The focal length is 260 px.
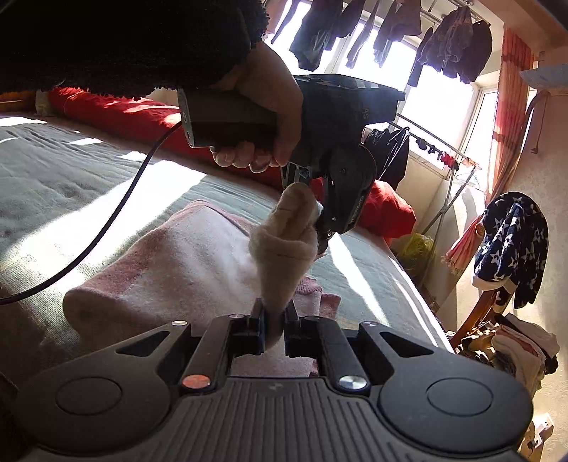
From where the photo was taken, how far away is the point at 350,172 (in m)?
0.199

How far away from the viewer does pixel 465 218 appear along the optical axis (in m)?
1.783

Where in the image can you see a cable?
[104,230]

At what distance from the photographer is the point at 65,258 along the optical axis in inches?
9.00

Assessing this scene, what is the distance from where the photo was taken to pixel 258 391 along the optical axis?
55mm

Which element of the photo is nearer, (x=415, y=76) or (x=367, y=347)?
(x=367, y=347)

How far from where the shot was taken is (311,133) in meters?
0.185

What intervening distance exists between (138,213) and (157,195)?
104 mm

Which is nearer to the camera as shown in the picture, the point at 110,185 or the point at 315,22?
the point at 110,185

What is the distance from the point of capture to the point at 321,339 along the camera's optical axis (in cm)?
8.2

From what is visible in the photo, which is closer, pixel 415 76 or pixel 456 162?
pixel 415 76

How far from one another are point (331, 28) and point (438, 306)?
7.689 ft

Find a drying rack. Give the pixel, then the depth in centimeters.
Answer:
[449, 188], 207.0 centimeters

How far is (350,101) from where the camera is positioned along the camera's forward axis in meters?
0.165

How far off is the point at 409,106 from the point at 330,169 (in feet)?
8.962

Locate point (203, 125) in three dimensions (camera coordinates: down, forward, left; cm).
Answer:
(-7.5, 15.2, 4.5)

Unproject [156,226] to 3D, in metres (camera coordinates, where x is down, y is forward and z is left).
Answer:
(-0.026, 0.368, 0.177)

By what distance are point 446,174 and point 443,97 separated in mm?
858

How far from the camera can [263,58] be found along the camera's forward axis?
0.436ft
